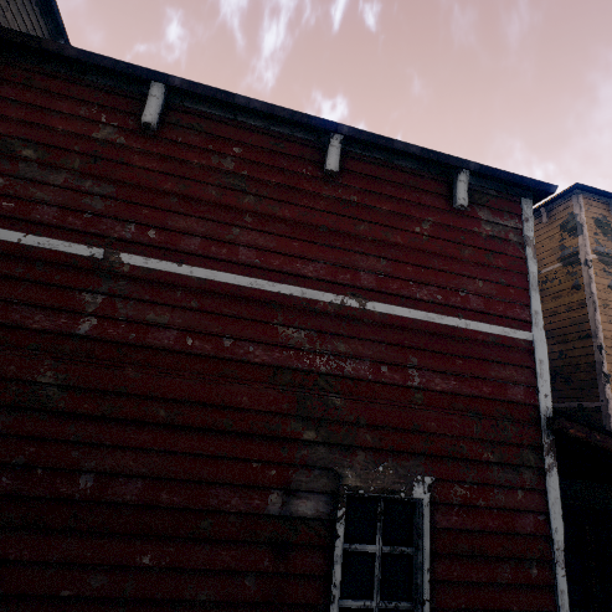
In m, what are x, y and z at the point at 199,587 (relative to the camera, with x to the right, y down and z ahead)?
(-0.88, 2.28, 3.45)

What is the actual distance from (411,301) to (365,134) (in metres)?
2.10

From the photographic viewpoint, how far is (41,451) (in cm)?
337

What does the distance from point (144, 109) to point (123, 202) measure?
1.11m

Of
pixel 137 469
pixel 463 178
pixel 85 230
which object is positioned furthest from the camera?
pixel 463 178

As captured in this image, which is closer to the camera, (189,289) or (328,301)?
(189,289)

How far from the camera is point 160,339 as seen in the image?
380 centimetres

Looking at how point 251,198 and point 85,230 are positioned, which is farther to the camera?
point 251,198

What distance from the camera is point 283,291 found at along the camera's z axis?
166 inches

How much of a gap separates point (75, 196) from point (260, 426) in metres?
2.92

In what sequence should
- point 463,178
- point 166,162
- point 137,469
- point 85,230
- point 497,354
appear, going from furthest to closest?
1. point 463,178
2. point 497,354
3. point 166,162
4. point 85,230
5. point 137,469

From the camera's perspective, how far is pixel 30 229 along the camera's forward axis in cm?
373

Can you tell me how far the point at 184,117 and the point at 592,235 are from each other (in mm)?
11787

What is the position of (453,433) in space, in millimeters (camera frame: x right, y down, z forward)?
(1561, 1330, 4338)

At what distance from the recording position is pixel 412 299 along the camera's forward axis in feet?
15.2

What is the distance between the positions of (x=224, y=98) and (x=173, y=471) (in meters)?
3.88

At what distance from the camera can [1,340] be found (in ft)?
11.4

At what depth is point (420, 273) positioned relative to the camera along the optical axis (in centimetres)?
472

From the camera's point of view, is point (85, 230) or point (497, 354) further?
point (497, 354)

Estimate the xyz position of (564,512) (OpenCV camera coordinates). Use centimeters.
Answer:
(328, 259, 530)

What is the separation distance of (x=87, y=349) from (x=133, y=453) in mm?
1010

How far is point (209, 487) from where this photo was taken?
3639mm

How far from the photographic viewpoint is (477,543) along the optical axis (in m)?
4.14
